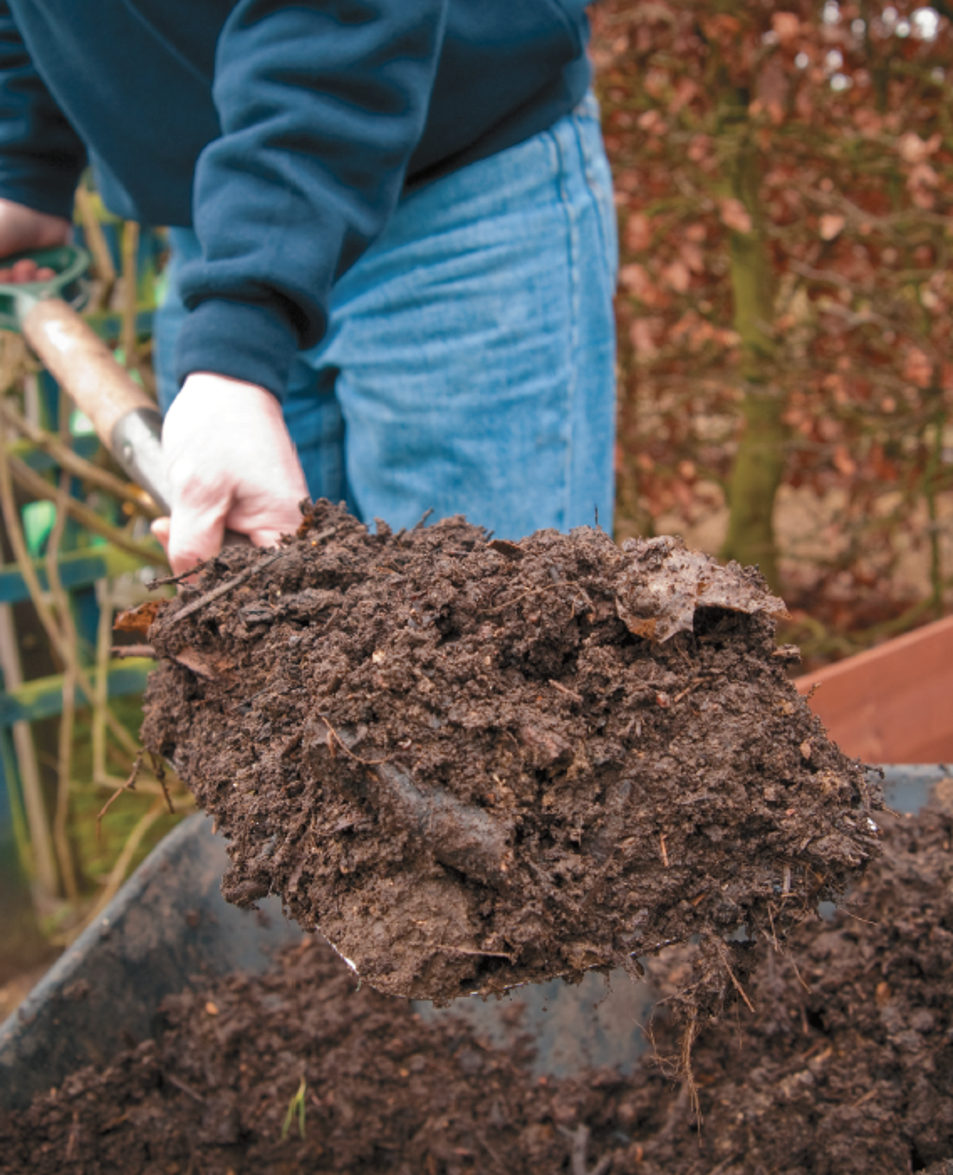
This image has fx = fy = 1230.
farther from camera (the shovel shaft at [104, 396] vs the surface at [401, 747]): The shovel shaft at [104, 396]
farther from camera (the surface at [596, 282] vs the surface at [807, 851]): The surface at [596, 282]
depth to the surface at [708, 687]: 65.3 centimetres
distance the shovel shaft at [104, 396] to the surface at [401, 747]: 41.1 centimetres
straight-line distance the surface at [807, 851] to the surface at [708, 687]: 9.7 centimetres
